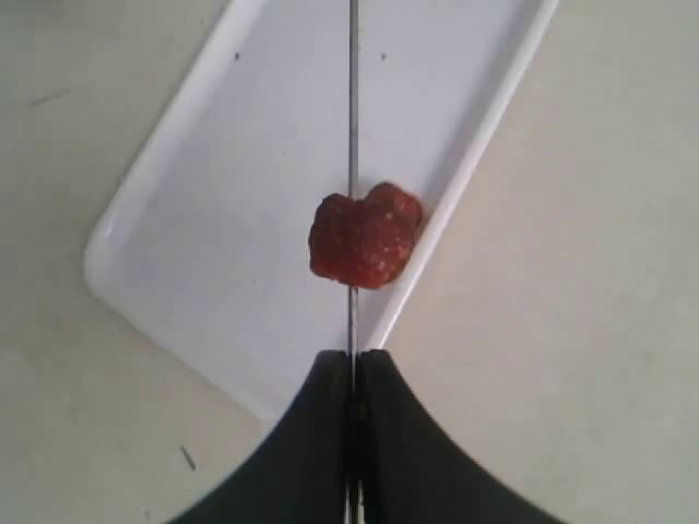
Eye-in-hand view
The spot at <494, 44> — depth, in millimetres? approximately 254 mm
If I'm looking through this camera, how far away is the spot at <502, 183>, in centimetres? approximately 23 cm
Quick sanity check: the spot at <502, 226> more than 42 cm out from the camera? no
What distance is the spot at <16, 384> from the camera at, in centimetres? approximately 32 cm
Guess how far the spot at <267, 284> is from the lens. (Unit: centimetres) approximately 26 cm
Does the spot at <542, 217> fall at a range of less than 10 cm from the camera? no
